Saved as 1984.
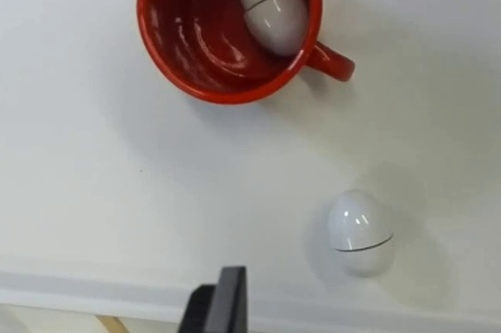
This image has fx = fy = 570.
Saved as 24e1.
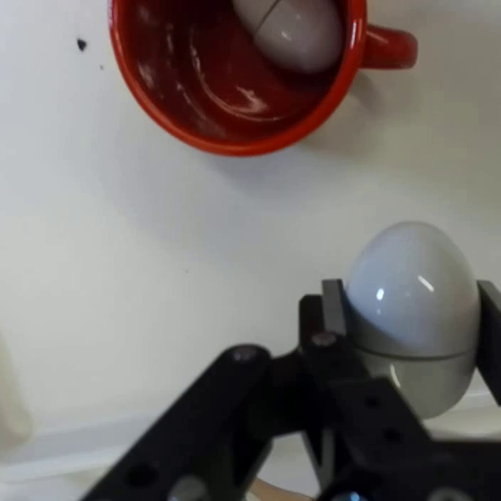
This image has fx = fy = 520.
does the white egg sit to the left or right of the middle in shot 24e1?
Right
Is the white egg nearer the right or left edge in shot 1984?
Right
